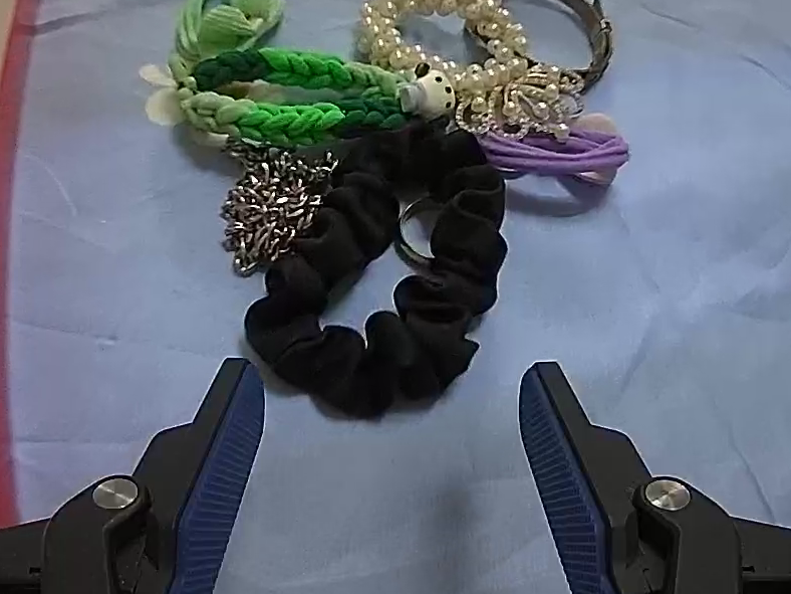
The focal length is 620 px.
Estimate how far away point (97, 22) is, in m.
0.212
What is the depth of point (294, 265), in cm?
15.2
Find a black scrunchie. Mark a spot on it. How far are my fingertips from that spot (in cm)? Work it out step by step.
Where the fingertips would meet: at (391, 381), depth: about 13.1 cm
Black scrunchie: at (417, 353), depth: about 14.9 cm
Forward = object depth - fingertip depth = 14.9 - 13.1 = 1.8 cm
Right of the fingertips: about 0.6 cm
Down from the fingertips: about -0.2 cm
Straight-line distance = sqrt(forward^2 + right^2 + down^2) = sqrt(1.8^2 + 0.6^2 + (-0.2)^2) = 1.9 cm
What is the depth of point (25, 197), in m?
0.171
